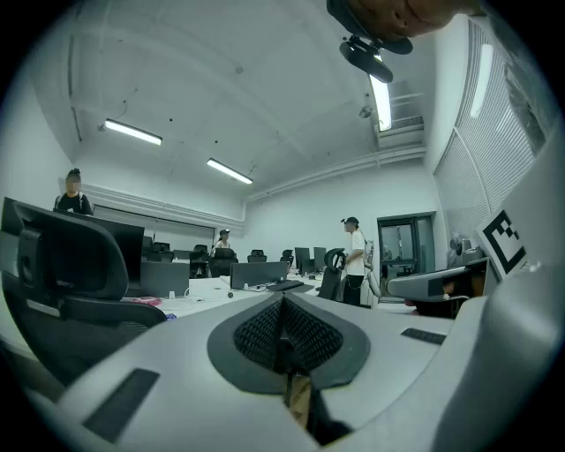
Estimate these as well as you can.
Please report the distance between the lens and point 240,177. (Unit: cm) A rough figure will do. About 299 centimeters.
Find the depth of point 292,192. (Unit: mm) Maybe 3684 millimeters.
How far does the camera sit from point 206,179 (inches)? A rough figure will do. I'd estimate 137 inches.
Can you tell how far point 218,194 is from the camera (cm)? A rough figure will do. Maybe 379 centimeters.
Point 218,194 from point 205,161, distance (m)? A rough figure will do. My estimate is 1.09 meters.
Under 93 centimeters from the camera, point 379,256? no
